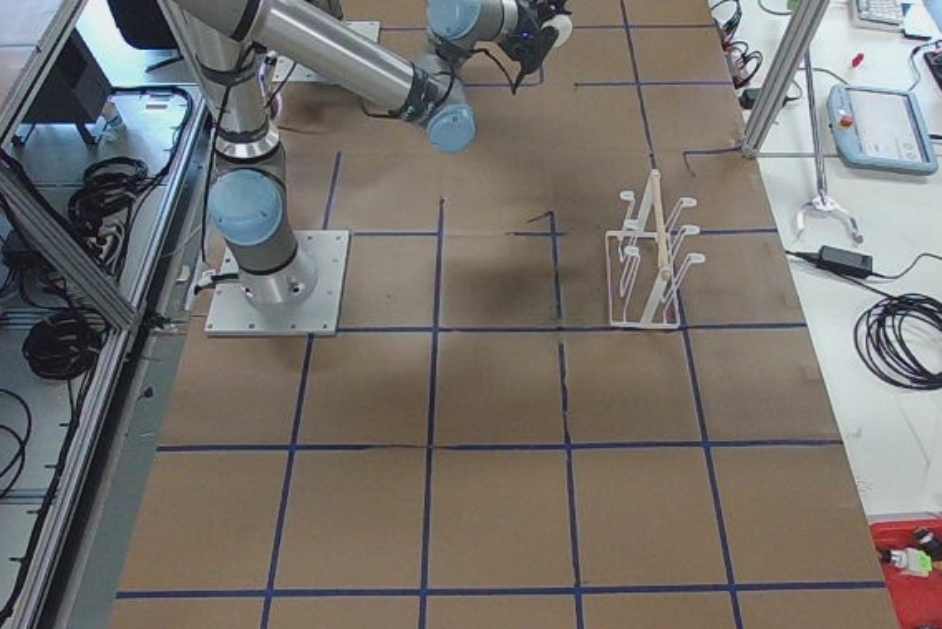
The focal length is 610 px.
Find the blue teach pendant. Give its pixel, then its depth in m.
(874, 128), 1.518 m
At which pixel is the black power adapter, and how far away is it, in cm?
(835, 258), 133.3 cm
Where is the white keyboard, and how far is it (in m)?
(893, 4), 1.770 m
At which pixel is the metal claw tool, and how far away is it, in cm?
(821, 203), 140.8 cm
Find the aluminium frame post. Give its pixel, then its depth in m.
(813, 2), 1.101 m
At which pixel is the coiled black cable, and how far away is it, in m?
(909, 341), 1.233 m
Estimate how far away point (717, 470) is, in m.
1.034
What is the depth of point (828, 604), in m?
0.927
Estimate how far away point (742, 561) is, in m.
0.959
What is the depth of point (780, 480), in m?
1.026
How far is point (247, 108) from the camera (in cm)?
100.5
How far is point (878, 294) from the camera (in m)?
1.304
